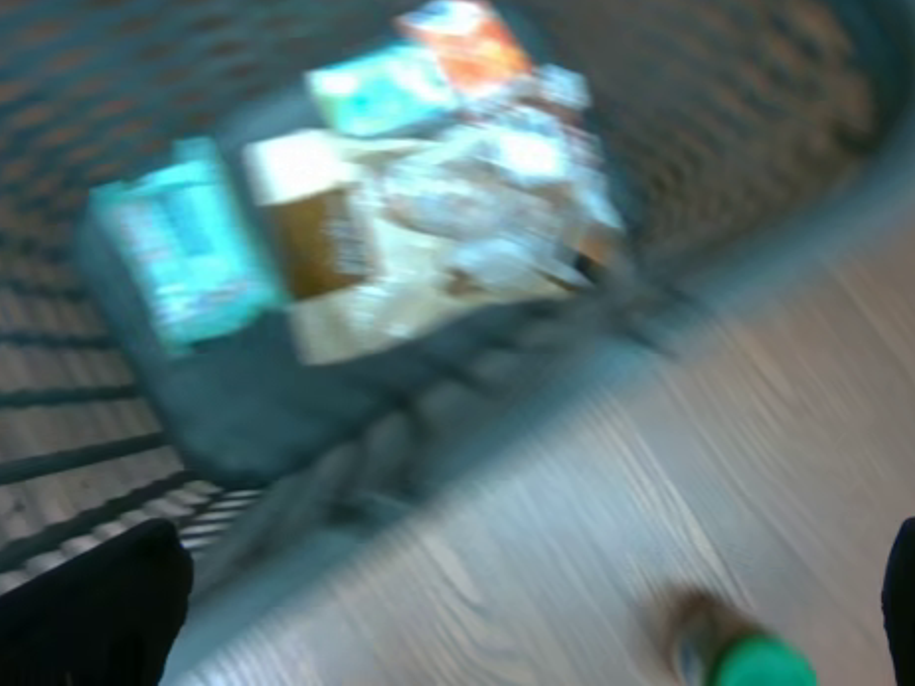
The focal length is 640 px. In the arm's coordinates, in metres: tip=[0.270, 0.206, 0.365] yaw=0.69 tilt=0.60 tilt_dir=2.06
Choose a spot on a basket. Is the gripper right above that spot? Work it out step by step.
Basket: at (791, 85)
Spot straight below the gripper: (452, 483)
Offset right in the image ~ 0.149 m
Offset up in the image ~ 0.168 m
Image right, in the arm's axes = (cos(yaw), sin(yaw)) = (cos(0.69), sin(0.69)) = (0.771, 0.637)
Image up, in the arm's axes = (-sin(yaw), cos(yaw)) = (-0.637, 0.771)
Move = offset right * image right + offset up * image up = 0.149 * (0.771, 0.637) + 0.168 * (-0.637, 0.771) = (0.008, 0.224) m
Target = tip + move = (0.270, 0.206) + (0.008, 0.224) = (0.278, 0.430) m
Distance to move = sqrt(0.008**2 + 0.224**2) = 0.224 m
Lined up (within 0.02 m)? 0.224 >= 0.02, so no
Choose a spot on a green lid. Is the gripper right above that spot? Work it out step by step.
Green lid: at (751, 657)
Spot straight below the gripper: (452, 483)
Offset right in the image ~ 0.211 m
Offset up in the image ~ -0.134 m
Image right, in the arm's axes = (cos(yaw), sin(yaw)) = (cos(0.69), sin(0.69)) = (0.771, 0.637)
Image up, in the arm's axes = (-sin(yaw), cos(yaw)) = (-0.637, 0.771)
Move = offset right * image right + offset up * image up = 0.211 * (0.771, 0.637) + (-0.134) * (-0.637, 0.771) = (0.248, 0.031) m
Target = tip + move = (0.270, 0.206) + (0.248, 0.031) = (0.518, 0.237) m
Distance to move = sqrt(0.248**2 + 0.031**2) = 0.250 m
Lined up (within 0.02 m)? 0.250 >= 0.02, so no
